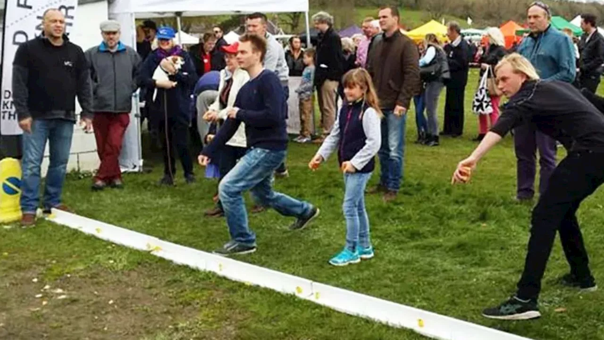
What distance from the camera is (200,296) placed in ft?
18.3

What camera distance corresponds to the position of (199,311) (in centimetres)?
529

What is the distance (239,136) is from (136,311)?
8.33ft

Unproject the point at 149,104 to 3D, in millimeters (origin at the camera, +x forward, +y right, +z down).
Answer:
(9820, -1814, -785)

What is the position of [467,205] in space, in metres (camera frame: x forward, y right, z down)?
(8.27, 1.66, 0.35)

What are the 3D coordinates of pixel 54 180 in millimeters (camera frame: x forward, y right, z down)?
(8125, -2441, 100)

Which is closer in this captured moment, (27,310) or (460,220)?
(27,310)

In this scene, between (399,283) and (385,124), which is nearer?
(399,283)

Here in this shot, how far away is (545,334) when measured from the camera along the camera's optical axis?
15.5ft

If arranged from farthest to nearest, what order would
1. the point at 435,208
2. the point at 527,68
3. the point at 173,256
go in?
1. the point at 435,208
2. the point at 173,256
3. the point at 527,68

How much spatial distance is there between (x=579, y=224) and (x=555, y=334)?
9.13ft

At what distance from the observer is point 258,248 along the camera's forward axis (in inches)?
268

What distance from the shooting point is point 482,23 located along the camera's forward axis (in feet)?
233

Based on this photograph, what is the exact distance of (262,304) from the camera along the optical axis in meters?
5.33

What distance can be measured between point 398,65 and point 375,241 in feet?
7.29

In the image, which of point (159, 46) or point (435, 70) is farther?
point (435, 70)

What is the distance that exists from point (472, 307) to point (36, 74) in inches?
183

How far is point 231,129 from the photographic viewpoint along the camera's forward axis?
6.60m

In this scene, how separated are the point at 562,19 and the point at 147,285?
3859cm

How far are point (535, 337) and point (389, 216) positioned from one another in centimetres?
322

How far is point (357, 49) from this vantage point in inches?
533

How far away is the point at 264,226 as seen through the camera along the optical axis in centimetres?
755

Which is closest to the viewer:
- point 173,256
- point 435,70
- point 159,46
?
point 173,256
